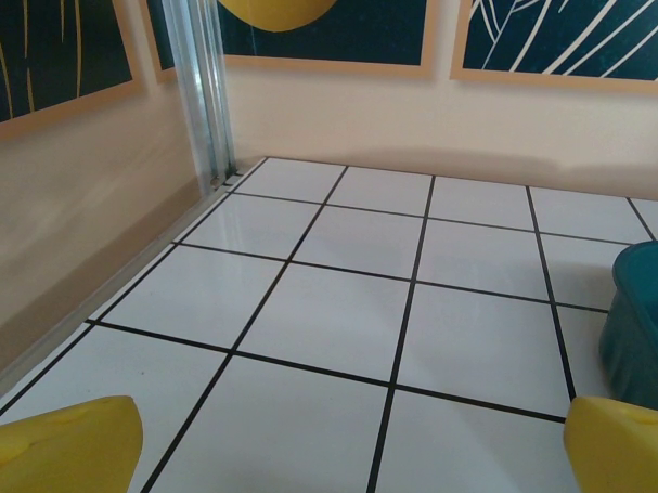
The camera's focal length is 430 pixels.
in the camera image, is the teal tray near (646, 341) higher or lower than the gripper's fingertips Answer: Higher
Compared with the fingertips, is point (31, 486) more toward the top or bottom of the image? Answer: Bottom
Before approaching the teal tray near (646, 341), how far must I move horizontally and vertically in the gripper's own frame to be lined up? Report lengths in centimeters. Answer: 13.2 centimeters right and 4.3 centimeters down
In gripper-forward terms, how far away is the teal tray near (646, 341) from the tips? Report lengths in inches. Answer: Approximately 3.3 inches
